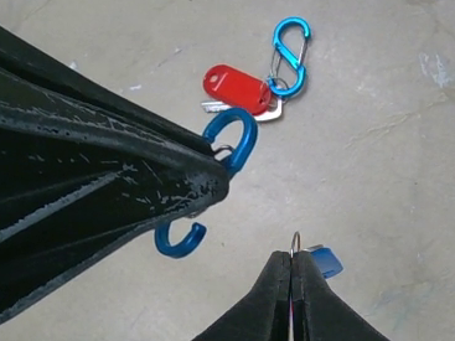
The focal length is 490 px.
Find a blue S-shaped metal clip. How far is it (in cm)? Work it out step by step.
Pixel: (282, 52)
Opposite edges: (273, 55), (303, 59)
Size in pixels = √((303 − 273)² + (59 − 55)²) = 30 px
True size ≈ 1.9 cm
Distance from the camera = focal length × true size / size in pixels = 490 × 1.9 / 30 = 31.0 cm
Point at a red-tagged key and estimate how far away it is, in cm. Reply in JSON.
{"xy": [227, 84], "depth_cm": 30.1}
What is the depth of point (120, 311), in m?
0.295
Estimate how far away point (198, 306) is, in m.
0.285
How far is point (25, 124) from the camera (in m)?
0.091
